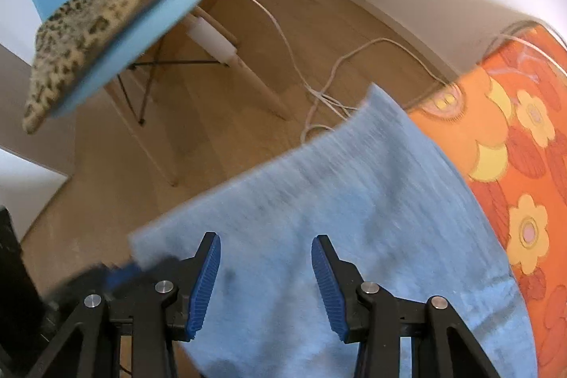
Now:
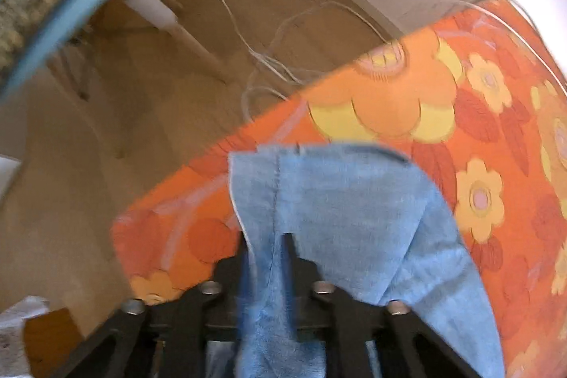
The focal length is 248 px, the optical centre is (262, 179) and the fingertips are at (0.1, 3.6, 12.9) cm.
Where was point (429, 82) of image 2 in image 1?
[484, 122]
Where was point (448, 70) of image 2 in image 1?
[500, 109]
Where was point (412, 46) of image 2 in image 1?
[468, 88]
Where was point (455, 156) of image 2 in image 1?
[508, 194]
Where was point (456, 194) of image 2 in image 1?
[508, 230]
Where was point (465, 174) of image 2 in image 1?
[516, 210]
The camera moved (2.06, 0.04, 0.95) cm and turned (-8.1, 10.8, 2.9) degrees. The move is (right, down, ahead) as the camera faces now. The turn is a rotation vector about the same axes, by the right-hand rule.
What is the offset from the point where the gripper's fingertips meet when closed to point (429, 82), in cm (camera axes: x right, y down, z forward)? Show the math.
Match in image 1: (484, 122)
Lens distortion: too large to triangulate
Estimated depth ≈ 15.1 cm
Right of the camera ≈ 13.2 cm
Down from the camera ≈ -7.6 cm
From the fingertips = (right, down, depth) − fingertips = (13.2, -7.6, 15.1) − (0.1, 3.6, 12.9) = (13.1, -11.2, 2.2) cm
Between the fingers? no
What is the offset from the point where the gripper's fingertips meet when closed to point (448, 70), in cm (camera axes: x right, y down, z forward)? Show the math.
Match in image 1: (500, 109)
Lens distortion: too large to triangulate
Estimated depth ≈ 15.0 cm
Right of the camera ≈ 15.8 cm
Down from the camera ≈ -9.2 cm
From the fingertips = (right, down, depth) − fingertips = (15.8, -9.2, 15.0) − (0.1, 3.6, 12.9) = (15.7, -12.8, 2.1) cm
Between the fingers? no
